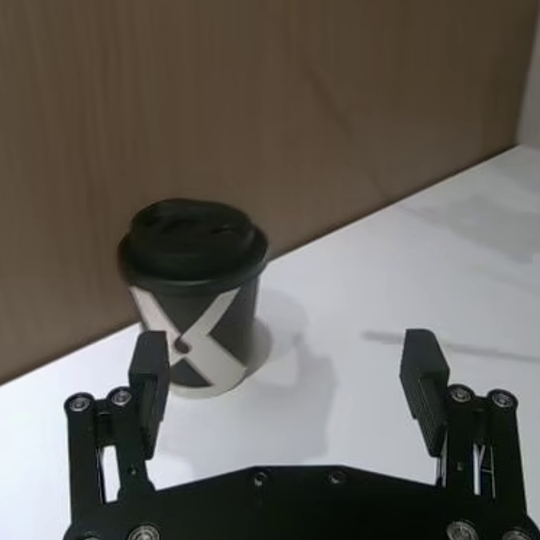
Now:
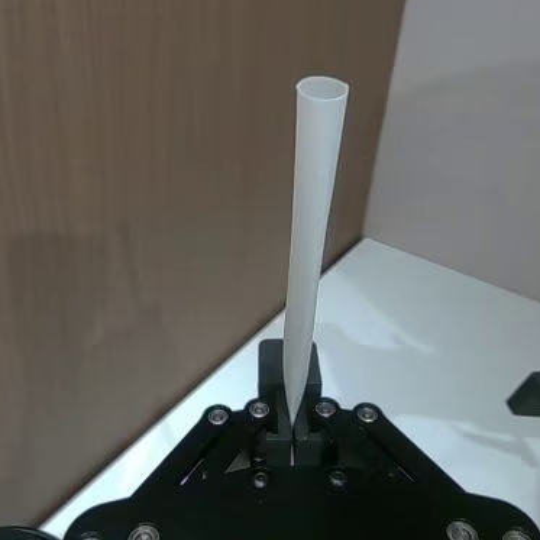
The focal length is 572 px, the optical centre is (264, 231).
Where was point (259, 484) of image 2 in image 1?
on the gripper
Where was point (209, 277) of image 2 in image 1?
[428, 103]
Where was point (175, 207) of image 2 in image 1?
[397, 18]
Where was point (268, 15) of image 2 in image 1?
out of view
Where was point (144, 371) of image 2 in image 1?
[371, 175]
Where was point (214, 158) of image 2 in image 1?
out of view
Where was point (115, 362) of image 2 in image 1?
[347, 152]
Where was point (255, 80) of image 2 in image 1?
out of view
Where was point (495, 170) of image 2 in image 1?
out of view
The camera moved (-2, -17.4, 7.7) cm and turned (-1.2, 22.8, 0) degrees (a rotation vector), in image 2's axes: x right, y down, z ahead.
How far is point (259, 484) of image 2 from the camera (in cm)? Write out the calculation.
Same point in image 1: it moves with the camera, so can't triangulate
Depth: about 13.4 cm
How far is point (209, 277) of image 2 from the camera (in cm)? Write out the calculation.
Same point in image 1: (428, 103)
Lens distortion: small
Without the rotation = (428, 103) rotated by (1.2, -22.8, 0) degrees = (196, 95)
Shift in y = 95 - 277 = -182 px
Pixels from centre = 95 - 231 = -136 px
Depth = (focal length * move down - pixels from centre * move ahead) / shift = (572 * (-17.4) - (-136) * 7.7) / (-182) = (-9952.8 - (-1047.2)) / (-182) = -8905.6 / (-182) = 48.9 cm
